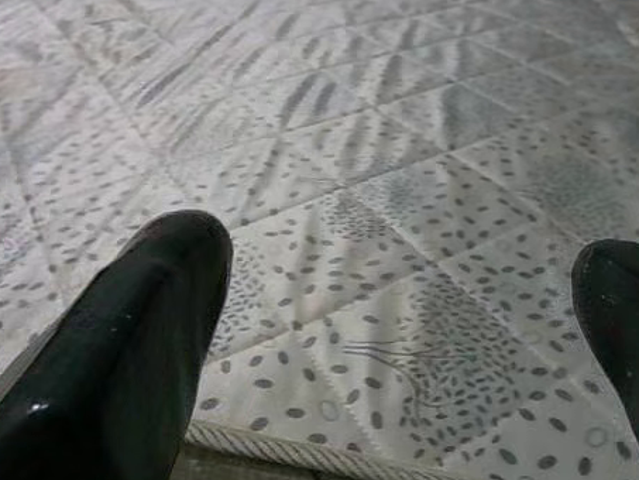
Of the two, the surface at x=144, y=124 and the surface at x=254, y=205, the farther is the surface at x=144, y=124.
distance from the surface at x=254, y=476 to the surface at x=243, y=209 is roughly one hundred eighty-eight millimetres
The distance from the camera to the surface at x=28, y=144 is four hundred ninety-one millimetres.
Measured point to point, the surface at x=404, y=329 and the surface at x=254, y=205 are one hundred fifty millimetres apart.
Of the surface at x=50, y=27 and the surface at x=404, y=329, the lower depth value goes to the surface at x=404, y=329.
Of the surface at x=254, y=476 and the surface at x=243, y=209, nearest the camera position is the surface at x=254, y=476.
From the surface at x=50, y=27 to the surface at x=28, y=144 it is three hundred twelve millimetres.
